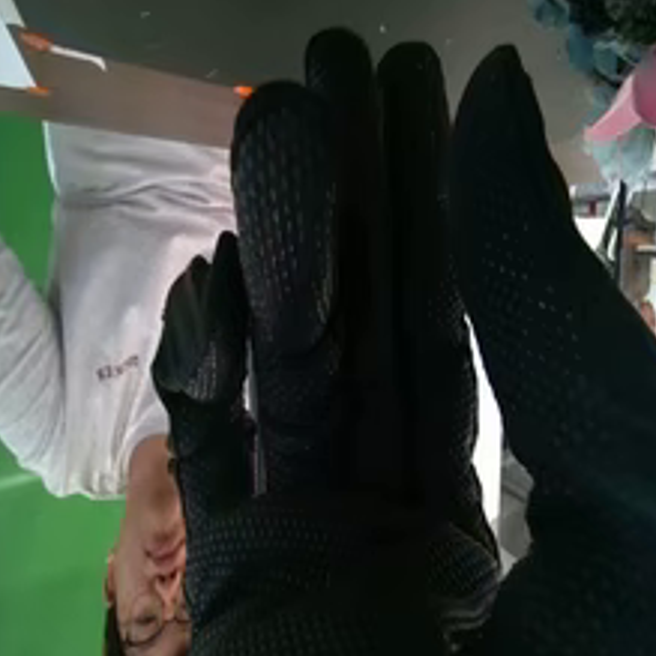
[request] Tell me the distance from the camera to the surface at x=13, y=417. Measure in cm.
[reply] around 52.5 cm
[request] Could you estimate how far the surface at x=160, y=238 is from the camera? Measure in cm.
[reply] around 56.9 cm
[request] Between the surface at x=13, y=417 and the surface at x=16, y=408, what's the distance? Measure in cm.
[reply] around 0.9 cm
[request] Camera distance of the surface at x=16, y=408? Measure in cm.
[reply] around 52.5 cm
[request] Can you tell how much farther the camera is from the surface at x=13, y=435 than from the surface at x=223, y=100? Measure in cm.
[reply] around 28.4 cm
[request] what is distance between the surface at x=106, y=390 and the surface at x=13, y=435
Measure in cm.
[reply] around 12.8 cm
